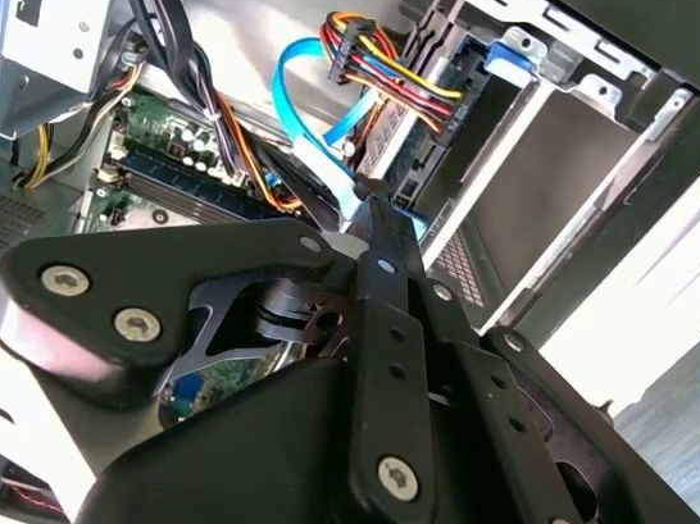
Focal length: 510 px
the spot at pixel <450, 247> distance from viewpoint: 32.4 cm
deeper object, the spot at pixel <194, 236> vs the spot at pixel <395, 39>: the spot at pixel <395, 39>
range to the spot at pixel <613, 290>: 42.8 cm
